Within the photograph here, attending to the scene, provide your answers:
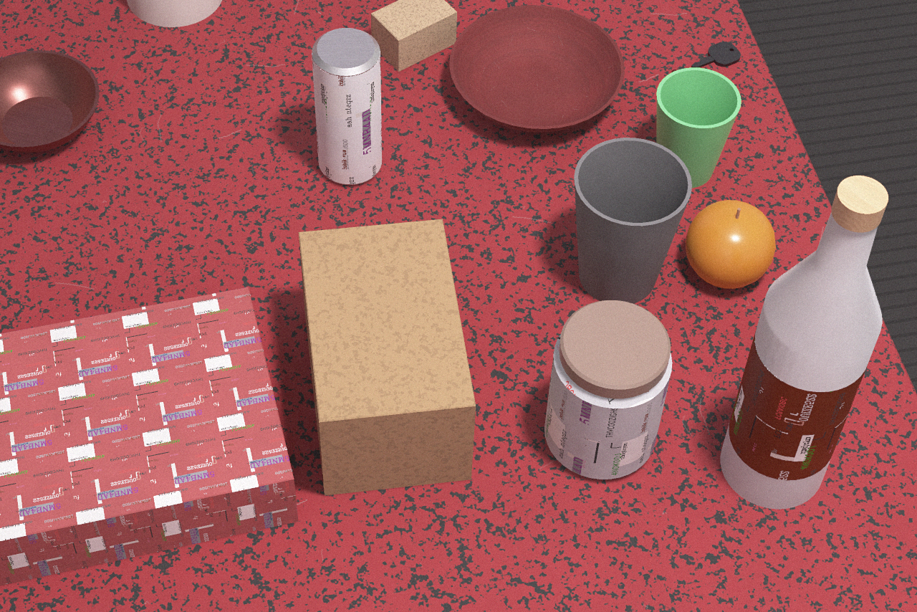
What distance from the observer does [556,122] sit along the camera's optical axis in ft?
4.606

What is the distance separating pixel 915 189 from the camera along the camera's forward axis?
2.579 metres

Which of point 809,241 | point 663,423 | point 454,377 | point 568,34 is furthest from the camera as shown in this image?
point 568,34

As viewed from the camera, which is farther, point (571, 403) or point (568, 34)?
point (568, 34)

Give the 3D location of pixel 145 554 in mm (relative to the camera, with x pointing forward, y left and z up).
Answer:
(1145, 220, -174)

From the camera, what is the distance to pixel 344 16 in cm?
148.3

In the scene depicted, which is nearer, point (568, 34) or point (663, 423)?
point (663, 423)

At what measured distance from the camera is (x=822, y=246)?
100.1 cm

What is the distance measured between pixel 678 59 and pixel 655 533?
19.09 inches

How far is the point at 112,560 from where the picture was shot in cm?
114.0

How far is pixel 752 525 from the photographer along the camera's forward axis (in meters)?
1.173

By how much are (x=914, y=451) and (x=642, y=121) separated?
1.241 ft

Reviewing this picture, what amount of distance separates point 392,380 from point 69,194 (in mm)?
381

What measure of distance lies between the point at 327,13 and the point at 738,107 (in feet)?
1.310

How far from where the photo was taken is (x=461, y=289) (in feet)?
4.253

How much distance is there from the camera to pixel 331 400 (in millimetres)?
1112

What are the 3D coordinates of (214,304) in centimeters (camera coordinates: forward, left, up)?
(120.7, 18.0, 0.1)
